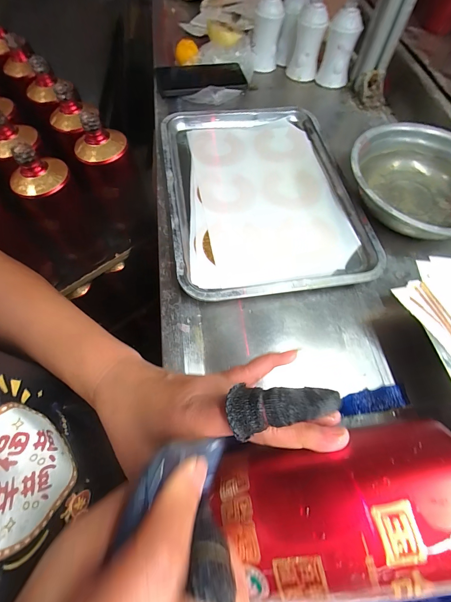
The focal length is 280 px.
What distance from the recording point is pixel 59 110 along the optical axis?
0.433 m

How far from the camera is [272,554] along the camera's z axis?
0.145 metres

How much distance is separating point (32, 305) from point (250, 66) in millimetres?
615

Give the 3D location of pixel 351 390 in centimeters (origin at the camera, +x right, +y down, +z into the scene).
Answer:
(13.4, 9.5, 30.0)

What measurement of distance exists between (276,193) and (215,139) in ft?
0.486

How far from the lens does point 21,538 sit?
6.81 inches

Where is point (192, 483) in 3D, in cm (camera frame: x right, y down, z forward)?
(-1.5, 8.4, 13.0)

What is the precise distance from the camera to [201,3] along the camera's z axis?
0.688 m

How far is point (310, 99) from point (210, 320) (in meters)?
0.539

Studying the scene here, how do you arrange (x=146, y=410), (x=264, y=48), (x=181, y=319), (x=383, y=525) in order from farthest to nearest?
(x=264, y=48)
(x=181, y=319)
(x=146, y=410)
(x=383, y=525)

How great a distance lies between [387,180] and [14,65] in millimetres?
681

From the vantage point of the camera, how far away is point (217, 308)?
329 mm

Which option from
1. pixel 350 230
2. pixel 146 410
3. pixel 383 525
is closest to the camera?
pixel 383 525

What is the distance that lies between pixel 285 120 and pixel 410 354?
41.9 centimetres

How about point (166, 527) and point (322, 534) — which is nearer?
point (166, 527)

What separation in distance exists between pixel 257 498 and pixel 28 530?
14.8cm

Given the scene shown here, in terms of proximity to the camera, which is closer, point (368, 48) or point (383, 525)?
point (383, 525)

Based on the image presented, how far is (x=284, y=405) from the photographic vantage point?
14.7 centimetres

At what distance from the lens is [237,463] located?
0.605 ft

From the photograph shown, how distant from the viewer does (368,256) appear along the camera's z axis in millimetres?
358

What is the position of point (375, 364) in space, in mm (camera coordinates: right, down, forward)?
(165, 70, 312)

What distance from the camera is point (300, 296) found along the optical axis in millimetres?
331
